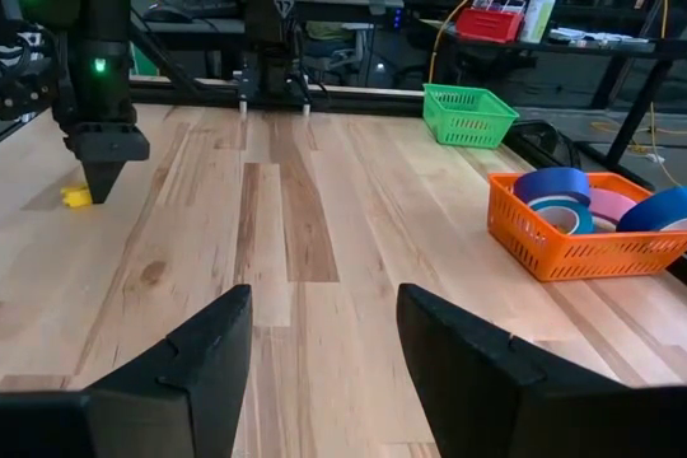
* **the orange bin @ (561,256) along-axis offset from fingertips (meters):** 0.211
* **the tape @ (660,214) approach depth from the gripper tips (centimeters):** 22.0
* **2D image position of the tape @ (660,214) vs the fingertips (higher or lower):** higher
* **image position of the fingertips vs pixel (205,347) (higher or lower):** higher
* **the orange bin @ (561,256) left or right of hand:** right
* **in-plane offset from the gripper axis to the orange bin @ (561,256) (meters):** 0.210 to the right / 0.083 down
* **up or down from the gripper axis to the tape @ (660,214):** down
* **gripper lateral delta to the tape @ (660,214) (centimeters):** 28.9 to the right
